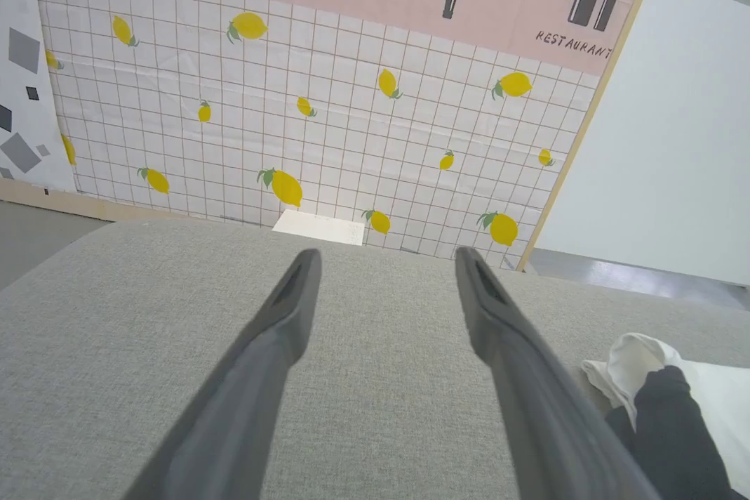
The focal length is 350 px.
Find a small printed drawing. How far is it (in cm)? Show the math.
Location: (286, 188)
Edges: (265, 170), (300, 200)
Span in pixels = √((300 − 265)² + (200 − 170)²) = 46 px
Actual span ≈ 12.2 cm
Distance from the camera = focal length × actual span / span in pixels = 350 × 12.2 / 46 = 92.8 cm
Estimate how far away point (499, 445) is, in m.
0.221
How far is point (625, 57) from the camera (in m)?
0.905
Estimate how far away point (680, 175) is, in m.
1.058
